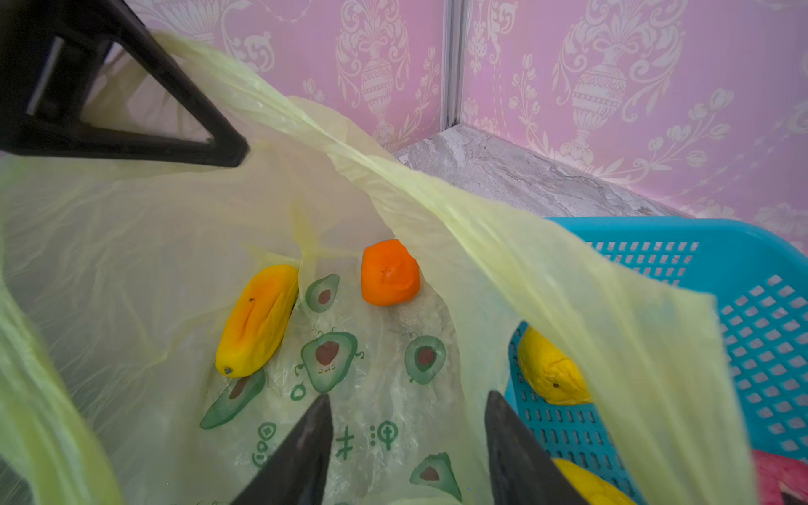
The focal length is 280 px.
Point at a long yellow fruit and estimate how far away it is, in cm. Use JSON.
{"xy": [257, 320], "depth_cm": 29.6}
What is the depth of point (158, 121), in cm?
13.3
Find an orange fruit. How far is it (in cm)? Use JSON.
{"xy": [390, 272], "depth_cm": 30.8}
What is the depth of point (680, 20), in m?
0.373
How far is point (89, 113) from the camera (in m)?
0.116
